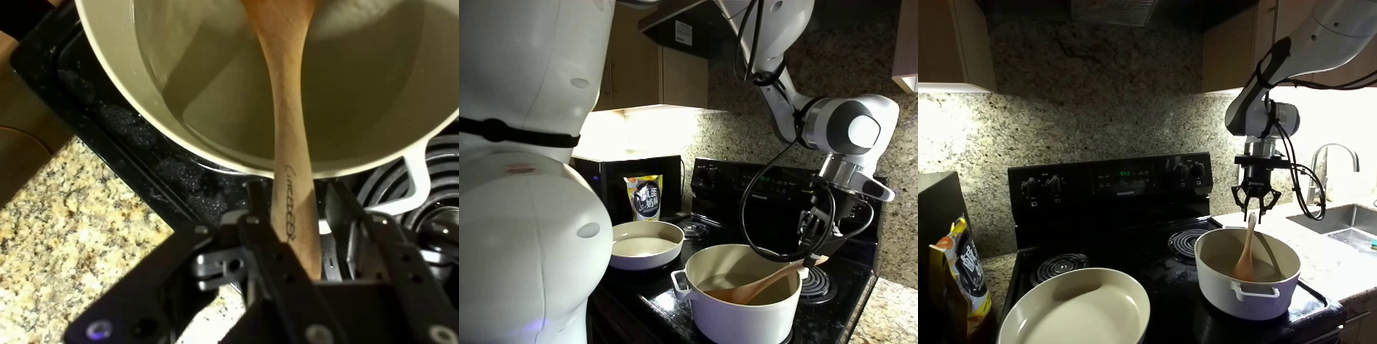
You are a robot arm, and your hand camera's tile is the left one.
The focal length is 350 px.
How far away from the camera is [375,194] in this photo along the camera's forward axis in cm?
30.1

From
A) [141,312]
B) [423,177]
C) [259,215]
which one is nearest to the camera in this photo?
[141,312]

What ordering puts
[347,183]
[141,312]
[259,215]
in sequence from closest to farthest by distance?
[141,312], [259,215], [347,183]

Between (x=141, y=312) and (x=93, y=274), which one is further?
(x=93, y=274)

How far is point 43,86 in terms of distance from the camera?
297mm

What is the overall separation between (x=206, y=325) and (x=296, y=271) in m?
0.307

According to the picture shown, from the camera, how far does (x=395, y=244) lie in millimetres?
110

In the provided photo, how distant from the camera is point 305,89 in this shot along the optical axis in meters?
0.279

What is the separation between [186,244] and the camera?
0.116 meters

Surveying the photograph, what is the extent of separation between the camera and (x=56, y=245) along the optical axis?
1.186ft

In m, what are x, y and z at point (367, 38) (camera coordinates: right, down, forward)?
(0.109, -0.105, 0.275)

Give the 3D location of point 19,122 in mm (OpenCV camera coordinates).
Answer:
(-678, -160, 1146)

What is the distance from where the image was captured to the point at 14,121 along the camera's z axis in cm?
114.6

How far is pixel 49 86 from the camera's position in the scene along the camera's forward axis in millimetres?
298

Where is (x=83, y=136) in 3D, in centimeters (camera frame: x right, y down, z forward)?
(-12.3, -3.1, 29.9)

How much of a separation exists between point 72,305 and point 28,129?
967 mm

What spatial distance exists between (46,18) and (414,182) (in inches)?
12.10

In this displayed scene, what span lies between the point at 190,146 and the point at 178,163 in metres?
0.126

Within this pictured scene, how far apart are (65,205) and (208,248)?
0.969ft

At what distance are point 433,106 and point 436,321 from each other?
0.184 m

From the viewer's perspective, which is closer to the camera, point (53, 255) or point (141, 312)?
point (141, 312)

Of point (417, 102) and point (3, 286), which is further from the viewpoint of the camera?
point (3, 286)

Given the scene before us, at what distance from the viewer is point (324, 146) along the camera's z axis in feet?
0.829
